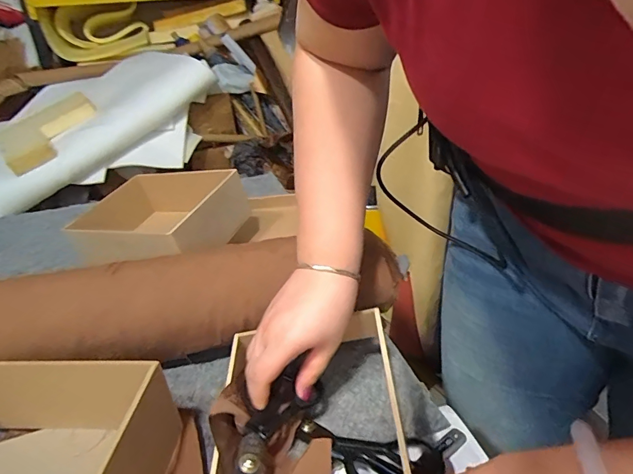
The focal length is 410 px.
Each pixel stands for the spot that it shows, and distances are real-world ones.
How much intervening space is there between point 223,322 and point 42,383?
7.04 inches

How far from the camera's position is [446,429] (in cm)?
42.3

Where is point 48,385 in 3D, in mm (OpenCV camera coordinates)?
(-248, 138, 368)

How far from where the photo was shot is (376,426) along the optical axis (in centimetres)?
42.6

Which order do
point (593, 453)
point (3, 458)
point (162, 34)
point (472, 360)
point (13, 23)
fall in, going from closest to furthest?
point (593, 453) < point (3, 458) < point (472, 360) < point (13, 23) < point (162, 34)

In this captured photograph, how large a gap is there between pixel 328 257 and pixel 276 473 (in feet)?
0.667

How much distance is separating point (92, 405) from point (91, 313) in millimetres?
99

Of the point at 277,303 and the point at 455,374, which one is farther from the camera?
the point at 455,374

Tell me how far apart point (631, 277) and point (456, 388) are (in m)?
0.302

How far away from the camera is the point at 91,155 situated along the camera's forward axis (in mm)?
1447

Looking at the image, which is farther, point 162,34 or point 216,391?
point 162,34

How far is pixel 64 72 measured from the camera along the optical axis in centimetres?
165.4

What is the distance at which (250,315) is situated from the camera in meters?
0.465

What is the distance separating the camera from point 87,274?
1.509 feet

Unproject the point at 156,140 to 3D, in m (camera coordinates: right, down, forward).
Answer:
(-0.603, -0.361, 1.521)

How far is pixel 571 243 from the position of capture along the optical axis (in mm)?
332

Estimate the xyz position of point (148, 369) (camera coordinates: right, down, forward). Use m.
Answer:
(-0.144, 0.113, 0.344)

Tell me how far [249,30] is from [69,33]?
0.730m

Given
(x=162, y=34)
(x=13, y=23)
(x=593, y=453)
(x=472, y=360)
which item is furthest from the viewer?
(x=162, y=34)

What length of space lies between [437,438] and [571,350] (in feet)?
0.539

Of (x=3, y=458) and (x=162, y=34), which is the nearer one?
(x=3, y=458)

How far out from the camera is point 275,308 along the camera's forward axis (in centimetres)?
40.7

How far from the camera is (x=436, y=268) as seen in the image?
124.4 cm
